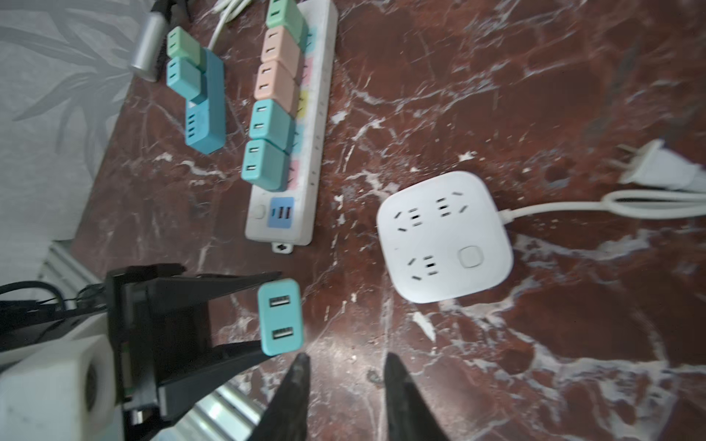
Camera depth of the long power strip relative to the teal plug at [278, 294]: farther.
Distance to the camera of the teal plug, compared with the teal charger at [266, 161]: closer.
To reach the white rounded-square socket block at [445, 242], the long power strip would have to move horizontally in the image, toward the right.
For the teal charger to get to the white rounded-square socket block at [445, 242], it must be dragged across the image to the right.
